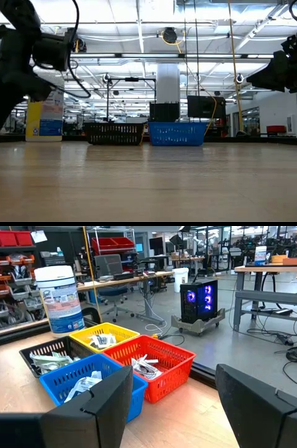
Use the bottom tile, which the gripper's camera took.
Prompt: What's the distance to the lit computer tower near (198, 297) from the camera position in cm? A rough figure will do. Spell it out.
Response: two hundred sixty-nine centimetres

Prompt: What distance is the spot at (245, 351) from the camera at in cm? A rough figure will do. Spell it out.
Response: two hundred twenty centimetres

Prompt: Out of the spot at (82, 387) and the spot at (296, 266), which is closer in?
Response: the spot at (82, 387)

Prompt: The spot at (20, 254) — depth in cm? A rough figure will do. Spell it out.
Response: two hundred fifteen centimetres

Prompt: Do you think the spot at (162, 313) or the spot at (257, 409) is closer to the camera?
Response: the spot at (257, 409)

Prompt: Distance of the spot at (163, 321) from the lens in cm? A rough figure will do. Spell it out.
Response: three hundred forty-one centimetres

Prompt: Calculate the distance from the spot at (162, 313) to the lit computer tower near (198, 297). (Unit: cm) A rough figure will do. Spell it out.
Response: one hundred twenty-six centimetres

